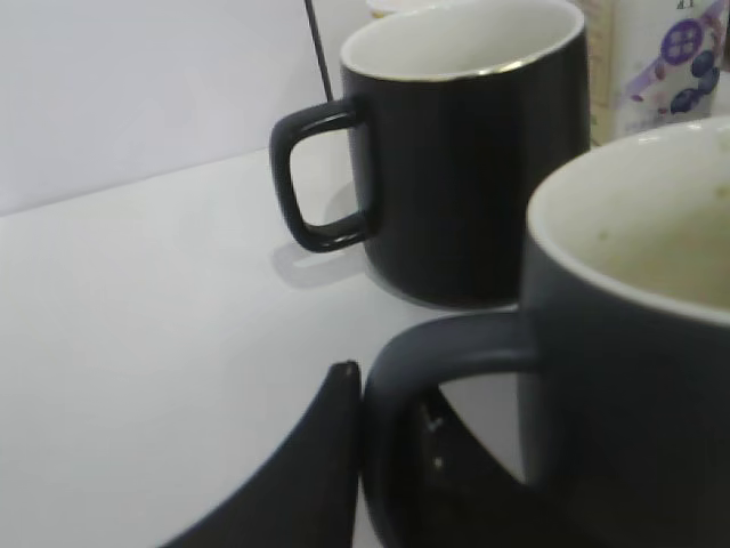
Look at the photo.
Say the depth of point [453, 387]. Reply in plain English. 174 mm, roughly.
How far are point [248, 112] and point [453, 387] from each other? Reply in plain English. Roughly 222 mm in a straight line.
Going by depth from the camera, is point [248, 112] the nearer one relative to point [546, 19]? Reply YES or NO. NO
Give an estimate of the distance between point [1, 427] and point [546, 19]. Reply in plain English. 231 mm or so.
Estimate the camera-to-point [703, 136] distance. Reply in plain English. Point [703, 136] sits about 111 mm away.
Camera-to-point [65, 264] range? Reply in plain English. Approximately 272 mm.
